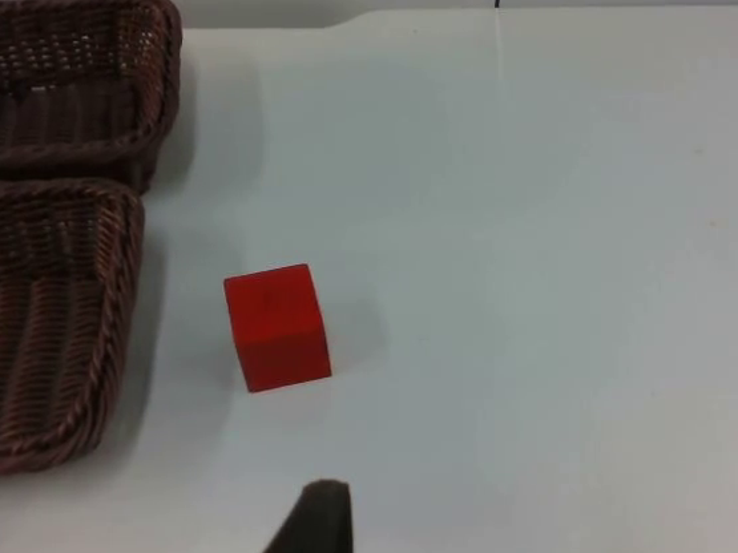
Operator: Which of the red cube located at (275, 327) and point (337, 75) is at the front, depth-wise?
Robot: The red cube located at (275, 327)
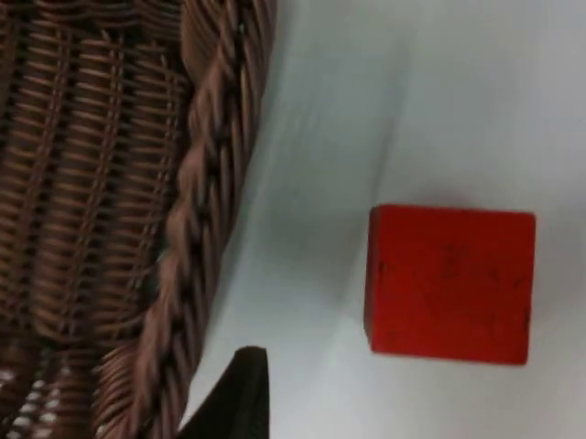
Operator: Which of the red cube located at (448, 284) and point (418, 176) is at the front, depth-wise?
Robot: The red cube located at (448, 284)
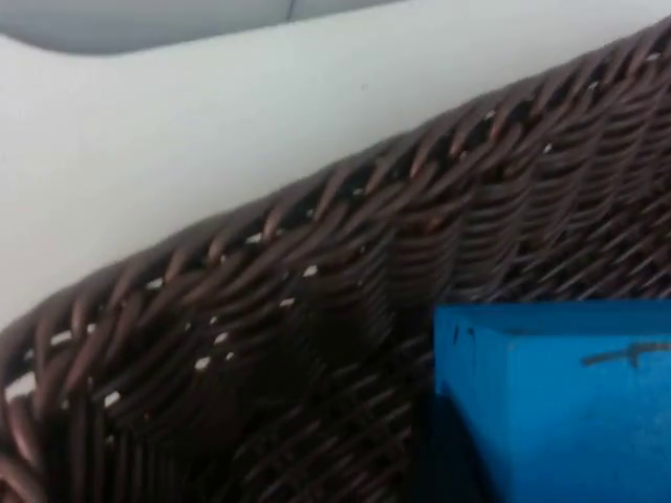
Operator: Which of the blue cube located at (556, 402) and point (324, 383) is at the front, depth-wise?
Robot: The blue cube located at (556, 402)
